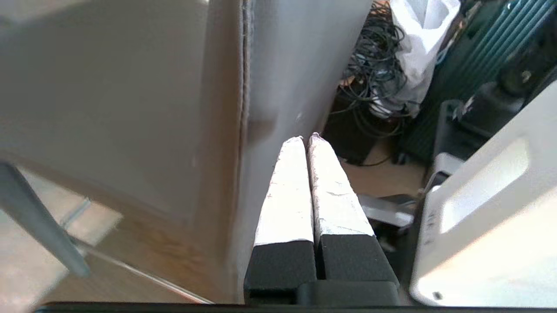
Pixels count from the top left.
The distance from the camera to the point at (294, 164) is 4.3 in.
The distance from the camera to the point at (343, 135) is 40.3 in.
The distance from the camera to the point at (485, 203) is 11.7 in.
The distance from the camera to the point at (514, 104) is 19.1 in.
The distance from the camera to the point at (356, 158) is 42.0 in.
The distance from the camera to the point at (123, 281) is 29.0 in.
